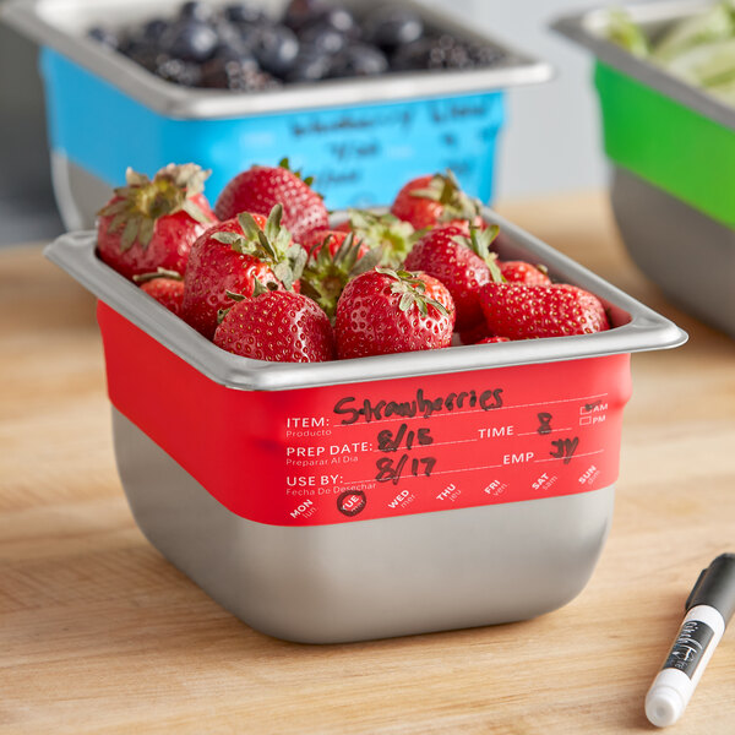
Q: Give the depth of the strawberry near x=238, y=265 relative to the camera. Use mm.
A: 841 millimeters.
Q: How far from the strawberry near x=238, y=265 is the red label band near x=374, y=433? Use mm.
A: 85 millimeters.
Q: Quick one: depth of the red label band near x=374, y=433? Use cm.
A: 80.1 centimeters.
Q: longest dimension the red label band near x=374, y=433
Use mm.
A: 171 millimeters.
